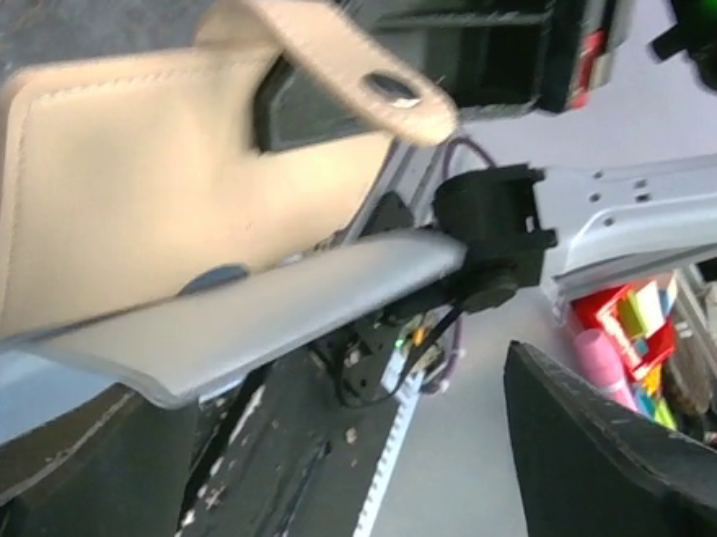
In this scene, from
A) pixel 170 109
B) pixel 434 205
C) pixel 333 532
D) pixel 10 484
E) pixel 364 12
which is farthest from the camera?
pixel 434 205

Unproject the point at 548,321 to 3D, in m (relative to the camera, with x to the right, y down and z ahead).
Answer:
(0.219, 0.061, 0.815)

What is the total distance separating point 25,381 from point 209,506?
0.262 metres

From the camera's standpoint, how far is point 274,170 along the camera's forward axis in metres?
0.157

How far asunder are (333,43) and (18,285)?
0.229ft

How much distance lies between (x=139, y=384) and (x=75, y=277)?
0.087 feet

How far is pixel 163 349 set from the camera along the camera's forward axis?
0.464 ft

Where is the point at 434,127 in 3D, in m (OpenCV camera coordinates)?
(0.012, -0.022, 0.112)

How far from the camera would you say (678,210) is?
44.5cm

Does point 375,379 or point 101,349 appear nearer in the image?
point 101,349

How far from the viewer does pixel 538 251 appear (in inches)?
17.64

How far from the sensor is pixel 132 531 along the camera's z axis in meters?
0.103

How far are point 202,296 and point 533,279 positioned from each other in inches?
13.99

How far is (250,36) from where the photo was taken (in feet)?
0.432

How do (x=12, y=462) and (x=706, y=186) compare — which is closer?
(x=12, y=462)

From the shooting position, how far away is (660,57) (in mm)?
275

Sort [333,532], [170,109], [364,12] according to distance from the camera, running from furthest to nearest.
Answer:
[333,532] → [364,12] → [170,109]

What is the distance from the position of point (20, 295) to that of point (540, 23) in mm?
134

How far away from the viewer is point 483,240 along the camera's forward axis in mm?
456

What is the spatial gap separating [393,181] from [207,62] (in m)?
0.520

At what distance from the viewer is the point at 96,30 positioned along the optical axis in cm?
42.5

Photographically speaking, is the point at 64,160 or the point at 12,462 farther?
the point at 64,160

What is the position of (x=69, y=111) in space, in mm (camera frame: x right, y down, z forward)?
(-45, -25, 110)
